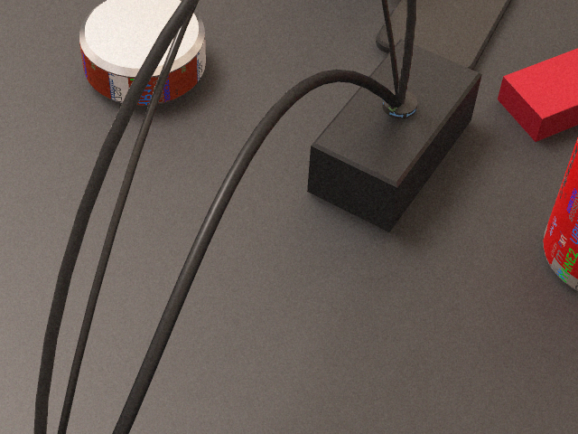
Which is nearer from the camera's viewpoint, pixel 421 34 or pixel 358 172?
pixel 358 172

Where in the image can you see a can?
(129,42)

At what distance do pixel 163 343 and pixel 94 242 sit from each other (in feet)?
0.642

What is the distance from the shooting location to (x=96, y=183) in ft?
1.438

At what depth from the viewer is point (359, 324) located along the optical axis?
0.654 metres

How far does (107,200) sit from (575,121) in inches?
12.53

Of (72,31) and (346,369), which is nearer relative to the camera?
(346,369)

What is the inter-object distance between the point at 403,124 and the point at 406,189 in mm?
41

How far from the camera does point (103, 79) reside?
0.743 m

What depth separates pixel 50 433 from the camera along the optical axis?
60.3 centimetres

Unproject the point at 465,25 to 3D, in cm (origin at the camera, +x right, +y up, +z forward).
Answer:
(12.8, 13.9, 80.9)

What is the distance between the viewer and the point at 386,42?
0.795 meters

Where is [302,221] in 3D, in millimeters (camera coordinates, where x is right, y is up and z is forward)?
(8, -3, 701)

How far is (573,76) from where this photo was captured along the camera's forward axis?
2.490 ft

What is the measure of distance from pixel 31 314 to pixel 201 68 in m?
0.216

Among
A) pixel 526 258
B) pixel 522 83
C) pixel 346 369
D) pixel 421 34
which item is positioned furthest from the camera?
pixel 421 34

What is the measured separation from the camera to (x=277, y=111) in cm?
55.6

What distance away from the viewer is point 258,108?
76.1cm
